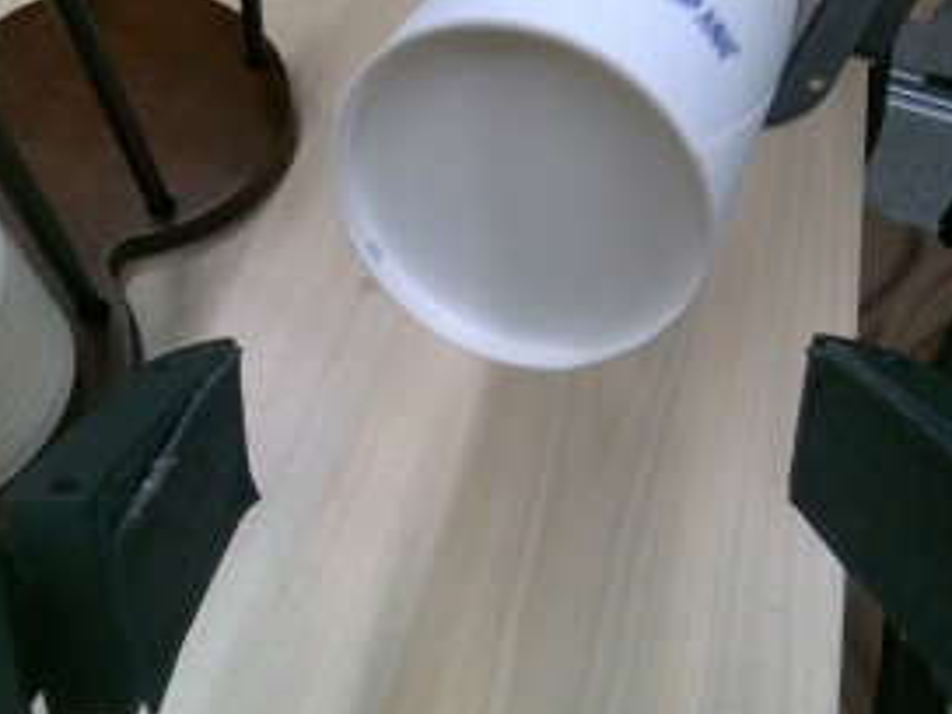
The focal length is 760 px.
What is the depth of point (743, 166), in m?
0.10
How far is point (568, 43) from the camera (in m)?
0.08
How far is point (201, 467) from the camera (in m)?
0.08
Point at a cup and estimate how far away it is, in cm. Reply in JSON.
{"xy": [554, 110], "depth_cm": 9.1}
